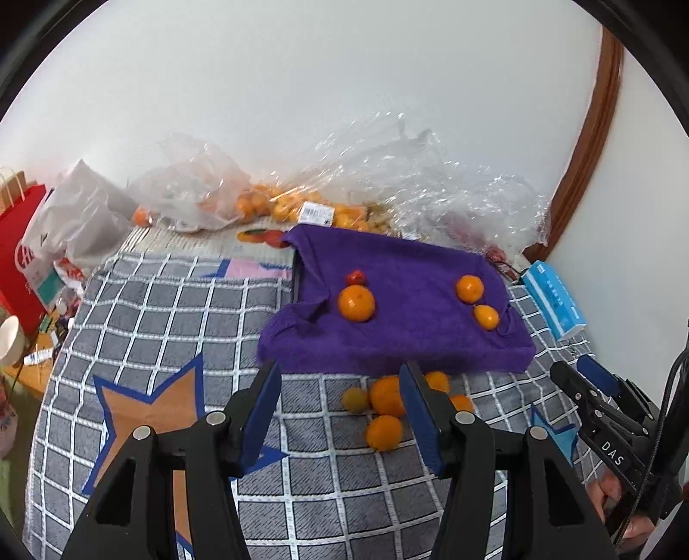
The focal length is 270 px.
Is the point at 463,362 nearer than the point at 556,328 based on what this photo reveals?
Yes

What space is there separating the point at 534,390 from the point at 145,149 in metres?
0.755

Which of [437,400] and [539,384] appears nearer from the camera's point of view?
[437,400]

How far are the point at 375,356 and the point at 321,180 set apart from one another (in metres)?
0.291

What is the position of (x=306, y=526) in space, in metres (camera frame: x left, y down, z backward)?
(0.026, 0.169, -0.143)

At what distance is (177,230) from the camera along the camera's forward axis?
32.2cm

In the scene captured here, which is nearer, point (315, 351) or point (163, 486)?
point (163, 486)

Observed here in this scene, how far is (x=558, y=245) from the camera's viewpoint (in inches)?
21.82

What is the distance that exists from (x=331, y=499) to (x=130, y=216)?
0.600m

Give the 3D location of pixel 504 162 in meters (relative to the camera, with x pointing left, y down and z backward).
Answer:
(-0.368, -0.307, -0.455)

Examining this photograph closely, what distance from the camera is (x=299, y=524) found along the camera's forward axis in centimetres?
14.3

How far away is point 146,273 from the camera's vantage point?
0.273 meters

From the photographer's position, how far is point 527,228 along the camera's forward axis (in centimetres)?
47.1

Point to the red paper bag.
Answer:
[13, 269]

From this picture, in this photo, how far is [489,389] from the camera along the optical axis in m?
0.274

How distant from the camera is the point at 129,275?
0.262 meters

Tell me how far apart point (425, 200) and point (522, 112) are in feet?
1.163

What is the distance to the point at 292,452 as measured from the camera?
0.187 metres
